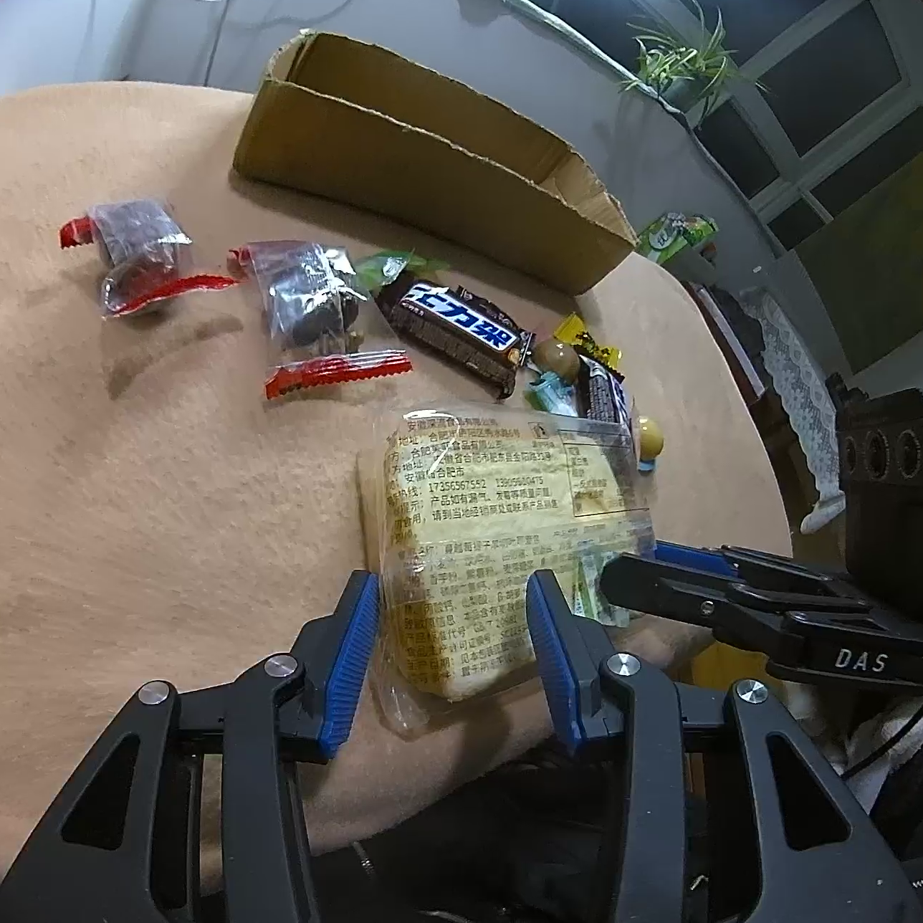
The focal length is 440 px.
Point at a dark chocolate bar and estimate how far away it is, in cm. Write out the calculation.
Pixel: (457, 322)
Edge pixels: (391, 283), (520, 365)
Apparent size = sqrt((520 - 391)**2 + (365 - 283)**2) = 153 px
Actual size ~ 6.9 cm
Depth = focal length * actual size / apparent size = 440 * 6.9 / 153 = 19.8 cm
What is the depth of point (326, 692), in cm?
7.1
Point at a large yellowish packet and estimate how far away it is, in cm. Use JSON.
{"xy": [477, 497], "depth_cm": 12.3}
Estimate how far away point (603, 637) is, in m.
0.087
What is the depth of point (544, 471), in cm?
14.0
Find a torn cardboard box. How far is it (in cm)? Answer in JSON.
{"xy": [350, 122], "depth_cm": 15.5}
